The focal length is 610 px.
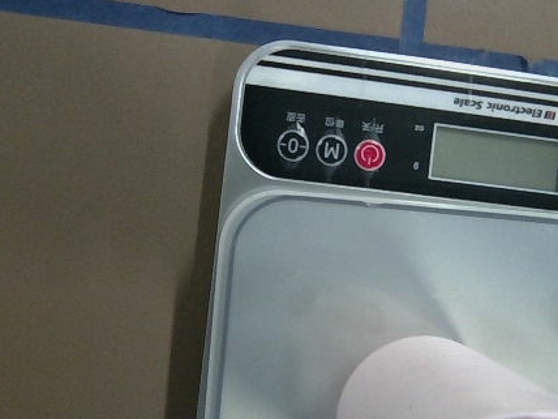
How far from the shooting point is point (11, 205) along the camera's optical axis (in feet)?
0.783

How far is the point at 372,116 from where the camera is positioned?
0.739 ft

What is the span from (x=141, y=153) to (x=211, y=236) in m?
0.043

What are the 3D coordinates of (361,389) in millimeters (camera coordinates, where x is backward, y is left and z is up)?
(-194, -27, -57)

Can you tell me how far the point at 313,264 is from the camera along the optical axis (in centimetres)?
21.1

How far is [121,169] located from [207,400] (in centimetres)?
9.4

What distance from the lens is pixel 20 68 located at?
0.778 feet

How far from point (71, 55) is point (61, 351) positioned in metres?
0.115

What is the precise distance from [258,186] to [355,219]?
0.125 ft

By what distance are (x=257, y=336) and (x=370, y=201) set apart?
61mm

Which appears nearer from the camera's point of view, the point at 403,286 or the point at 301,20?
the point at 403,286

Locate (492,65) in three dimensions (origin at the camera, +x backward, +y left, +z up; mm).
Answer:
(-248, -89, 60)

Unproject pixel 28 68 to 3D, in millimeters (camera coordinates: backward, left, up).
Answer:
(-237, 97, 55)

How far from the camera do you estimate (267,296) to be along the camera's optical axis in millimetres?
211

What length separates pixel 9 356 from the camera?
0.789 feet

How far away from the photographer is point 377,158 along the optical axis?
226 millimetres

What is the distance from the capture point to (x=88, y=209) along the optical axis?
0.789 ft

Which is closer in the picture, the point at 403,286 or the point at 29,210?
the point at 403,286

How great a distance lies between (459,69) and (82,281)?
167 mm

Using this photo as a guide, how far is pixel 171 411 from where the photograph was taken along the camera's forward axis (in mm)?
245
